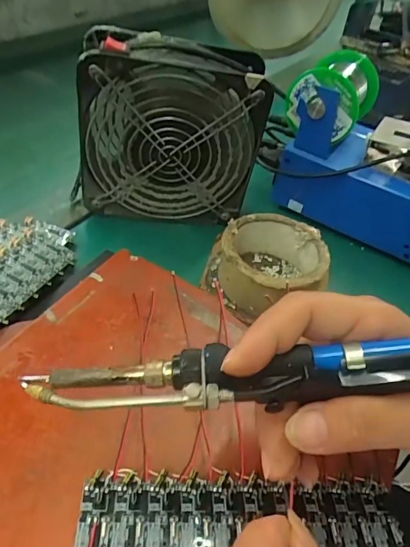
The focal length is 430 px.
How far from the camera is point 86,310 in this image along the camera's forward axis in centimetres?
29.1

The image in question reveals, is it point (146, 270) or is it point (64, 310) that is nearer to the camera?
point (64, 310)

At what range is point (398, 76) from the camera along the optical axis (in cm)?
59.9

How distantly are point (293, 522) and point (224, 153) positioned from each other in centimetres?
28.5

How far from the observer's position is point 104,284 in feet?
1.01

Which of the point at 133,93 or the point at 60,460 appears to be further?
the point at 133,93

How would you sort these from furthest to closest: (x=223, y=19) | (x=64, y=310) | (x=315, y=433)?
1. (x=223, y=19)
2. (x=64, y=310)
3. (x=315, y=433)

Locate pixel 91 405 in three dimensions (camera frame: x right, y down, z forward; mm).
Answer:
(-46, 54, 176)

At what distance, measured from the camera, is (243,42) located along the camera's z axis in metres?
0.61

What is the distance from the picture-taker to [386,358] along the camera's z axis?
183 millimetres

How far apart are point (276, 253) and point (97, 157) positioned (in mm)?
181

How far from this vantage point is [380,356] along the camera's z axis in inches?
7.23

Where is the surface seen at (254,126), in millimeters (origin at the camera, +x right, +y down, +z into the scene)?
(40, -121, 358)

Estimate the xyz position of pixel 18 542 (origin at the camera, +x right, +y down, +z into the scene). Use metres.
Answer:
(-0.083, 0.120, 0.194)

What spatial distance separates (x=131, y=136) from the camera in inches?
13.88

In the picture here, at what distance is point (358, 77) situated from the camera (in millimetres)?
429

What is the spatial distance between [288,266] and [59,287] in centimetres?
20.3

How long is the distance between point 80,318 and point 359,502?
194mm

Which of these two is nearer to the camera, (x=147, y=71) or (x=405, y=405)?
(x=405, y=405)

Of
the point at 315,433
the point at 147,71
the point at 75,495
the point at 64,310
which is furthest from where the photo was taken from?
the point at 147,71

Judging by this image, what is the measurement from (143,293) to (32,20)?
70.8 cm

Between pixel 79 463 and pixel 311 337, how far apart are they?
0.13m

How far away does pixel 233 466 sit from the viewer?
0.23 metres
